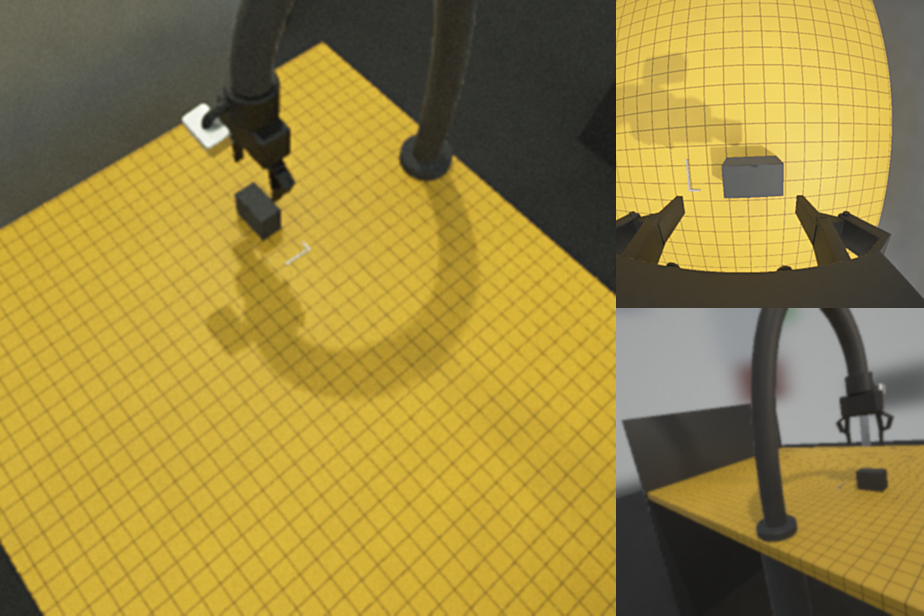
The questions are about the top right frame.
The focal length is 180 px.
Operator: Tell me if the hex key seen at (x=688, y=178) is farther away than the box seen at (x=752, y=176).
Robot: Yes.
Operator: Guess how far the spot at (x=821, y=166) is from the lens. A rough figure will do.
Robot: 26 centimetres.
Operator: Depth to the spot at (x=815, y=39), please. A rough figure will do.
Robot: 23 centimetres.
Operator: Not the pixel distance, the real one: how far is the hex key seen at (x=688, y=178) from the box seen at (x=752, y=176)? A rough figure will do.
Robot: 11 centimetres.
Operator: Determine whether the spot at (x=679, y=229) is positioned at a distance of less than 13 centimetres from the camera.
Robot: No.
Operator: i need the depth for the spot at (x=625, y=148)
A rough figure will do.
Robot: 22 centimetres.
